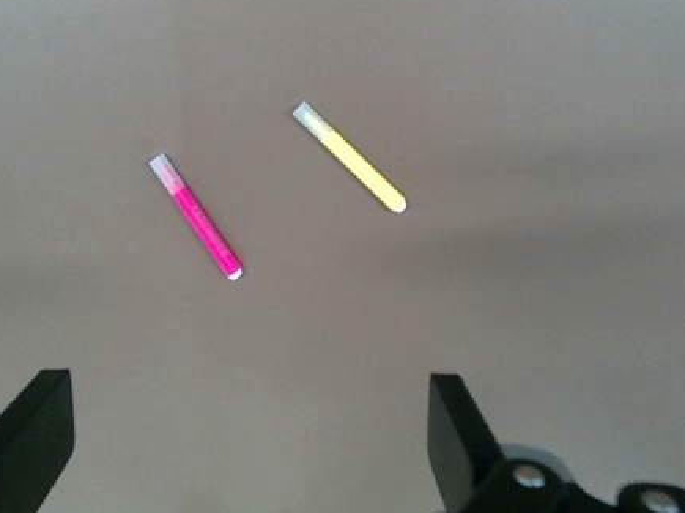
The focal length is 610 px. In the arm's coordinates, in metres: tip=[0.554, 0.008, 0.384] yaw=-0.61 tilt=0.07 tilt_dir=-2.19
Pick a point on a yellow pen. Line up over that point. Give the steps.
Yellow pen: at (348, 159)
Where the gripper would land: (280, 154)
Gap right in the image ≈ 0.061 m
Gap up in the image ≈ -0.005 m
Image right, in the arm's axes = (cos(yaw), sin(yaw)) = (cos(-0.61), sin(-0.61)) = (0.820, -0.573)
Image up, in the arm's axes = (-sin(yaw), cos(yaw)) = (0.573, 0.820)
Move = gap right × image right + gap up × image up = 0.061 × (0.820, -0.573) + (-0.005) × (0.573, 0.820) = (0.047, -0.039) m
Goal = tip + move = (0.554, 0.008) + (0.047, -0.039) = (0.601, -0.031) m
Length of the move = √(0.047² + (-0.039)²) = 0.061 m
Lined up before the move (within 0.02 m)? 0.061 ≥ 0.02, so no
